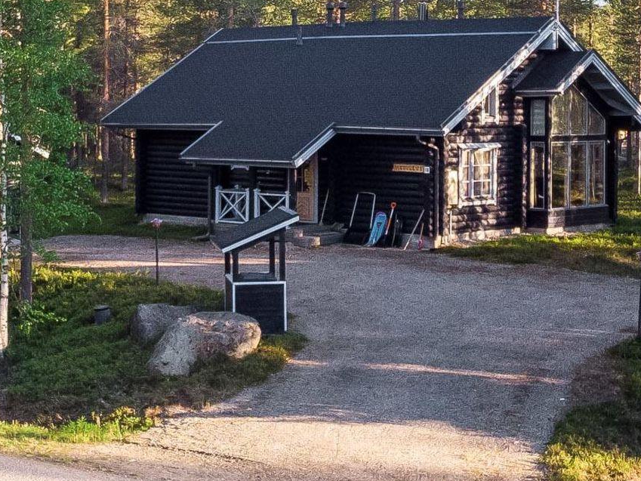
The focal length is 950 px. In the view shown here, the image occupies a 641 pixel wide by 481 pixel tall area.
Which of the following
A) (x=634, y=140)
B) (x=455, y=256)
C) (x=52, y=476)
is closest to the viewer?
(x=52, y=476)

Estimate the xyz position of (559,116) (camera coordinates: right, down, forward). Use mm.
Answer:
(7154, -3736, 28341)

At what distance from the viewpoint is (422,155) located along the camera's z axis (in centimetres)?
2610

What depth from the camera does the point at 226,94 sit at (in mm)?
30888

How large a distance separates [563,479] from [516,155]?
1795 cm

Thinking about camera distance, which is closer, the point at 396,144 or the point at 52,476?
the point at 52,476

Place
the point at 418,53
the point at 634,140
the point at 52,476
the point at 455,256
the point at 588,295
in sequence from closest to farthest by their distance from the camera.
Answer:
the point at 52,476, the point at 588,295, the point at 455,256, the point at 418,53, the point at 634,140

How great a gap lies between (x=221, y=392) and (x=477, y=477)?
183 inches

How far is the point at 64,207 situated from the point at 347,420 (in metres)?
6.64

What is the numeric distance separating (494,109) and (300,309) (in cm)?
1102

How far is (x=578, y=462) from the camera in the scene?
11445 millimetres

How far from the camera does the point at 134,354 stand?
16.3m

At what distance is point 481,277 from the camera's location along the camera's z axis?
22.2 meters

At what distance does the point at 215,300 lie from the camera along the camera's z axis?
19117 mm

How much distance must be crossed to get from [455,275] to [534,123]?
770cm

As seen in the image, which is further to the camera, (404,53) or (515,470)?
(404,53)

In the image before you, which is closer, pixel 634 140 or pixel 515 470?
pixel 515 470

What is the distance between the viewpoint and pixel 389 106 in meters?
26.8

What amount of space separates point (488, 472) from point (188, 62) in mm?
25265

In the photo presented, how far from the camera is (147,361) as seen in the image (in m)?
15.7

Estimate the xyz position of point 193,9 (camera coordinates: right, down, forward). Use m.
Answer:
(-6.00, -10.91, 44.01)

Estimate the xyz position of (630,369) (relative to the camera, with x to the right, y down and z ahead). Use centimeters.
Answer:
(480, 195, 1514)

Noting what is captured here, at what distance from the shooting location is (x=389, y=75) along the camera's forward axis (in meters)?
28.7
